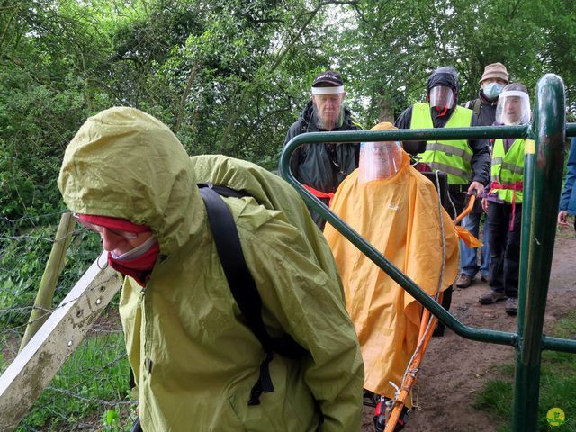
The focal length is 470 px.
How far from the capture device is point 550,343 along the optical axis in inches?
46.8

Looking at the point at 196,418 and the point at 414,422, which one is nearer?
the point at 196,418

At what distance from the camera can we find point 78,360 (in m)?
3.52

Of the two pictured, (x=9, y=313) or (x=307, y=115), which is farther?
(x=9, y=313)

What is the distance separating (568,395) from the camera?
2.62 m

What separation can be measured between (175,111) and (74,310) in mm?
5542

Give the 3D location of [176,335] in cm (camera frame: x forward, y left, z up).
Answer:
(123, 29, -31)

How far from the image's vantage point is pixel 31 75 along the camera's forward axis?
688 centimetres

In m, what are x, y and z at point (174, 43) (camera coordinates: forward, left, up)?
(8.34, 2.00, 3.03)

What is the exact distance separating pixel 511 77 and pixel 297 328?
10.3 metres

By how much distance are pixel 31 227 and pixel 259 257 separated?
240 inches

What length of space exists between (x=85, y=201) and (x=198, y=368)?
533mm

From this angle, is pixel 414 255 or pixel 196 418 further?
pixel 414 255

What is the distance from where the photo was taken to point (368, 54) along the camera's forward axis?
9.45 metres

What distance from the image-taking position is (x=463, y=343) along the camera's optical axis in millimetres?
3670

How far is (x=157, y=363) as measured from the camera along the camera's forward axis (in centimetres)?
124

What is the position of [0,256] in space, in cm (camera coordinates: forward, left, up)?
(470, 285, -40)

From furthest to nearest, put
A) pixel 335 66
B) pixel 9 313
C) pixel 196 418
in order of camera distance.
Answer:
pixel 335 66
pixel 9 313
pixel 196 418

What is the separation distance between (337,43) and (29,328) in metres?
8.47

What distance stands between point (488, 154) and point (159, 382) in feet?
12.1

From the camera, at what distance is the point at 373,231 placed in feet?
8.54

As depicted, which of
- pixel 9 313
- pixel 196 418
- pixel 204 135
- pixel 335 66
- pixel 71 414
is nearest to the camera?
pixel 196 418

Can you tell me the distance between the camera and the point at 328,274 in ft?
4.70
